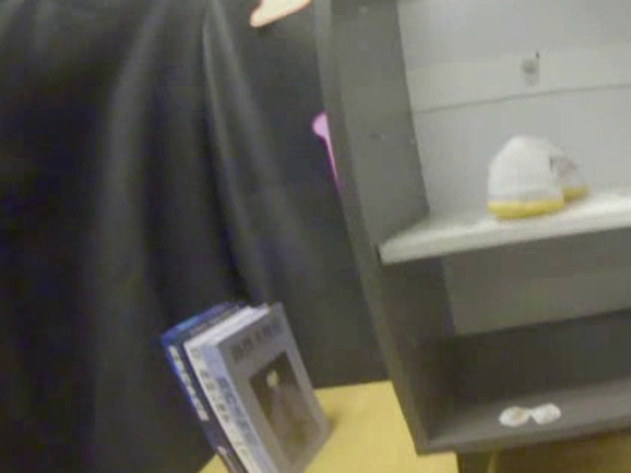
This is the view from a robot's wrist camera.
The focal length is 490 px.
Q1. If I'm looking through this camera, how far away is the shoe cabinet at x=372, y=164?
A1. Depth: 42.6 centimetres.

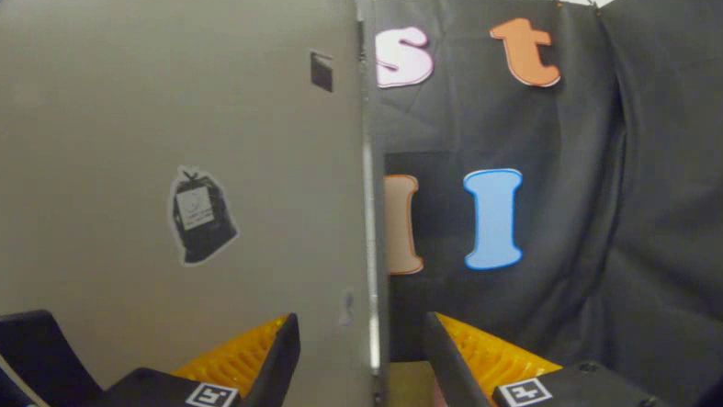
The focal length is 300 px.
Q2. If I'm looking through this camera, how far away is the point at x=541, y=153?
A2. Depth: 69.5 centimetres.

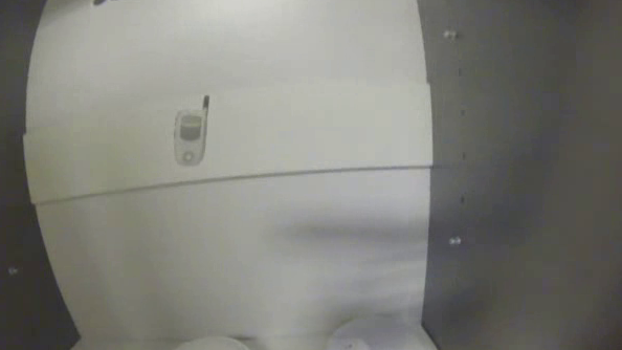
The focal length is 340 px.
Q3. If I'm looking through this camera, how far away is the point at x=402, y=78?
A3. Depth: 24.5 centimetres.

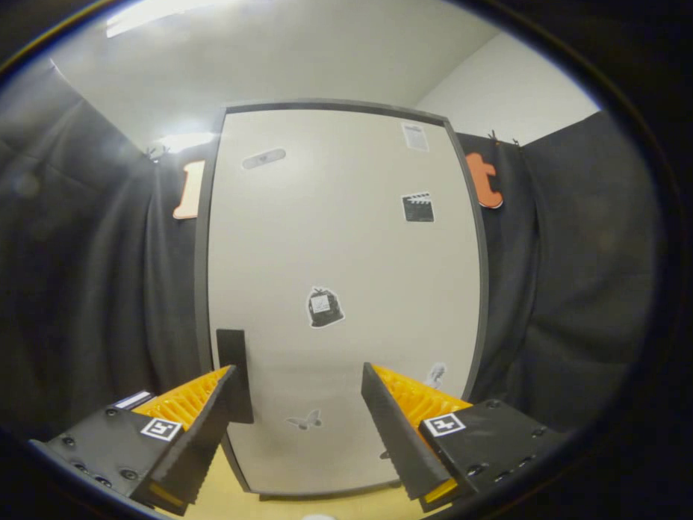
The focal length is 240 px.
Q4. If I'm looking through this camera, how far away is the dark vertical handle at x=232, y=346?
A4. Depth: 21.3 centimetres.

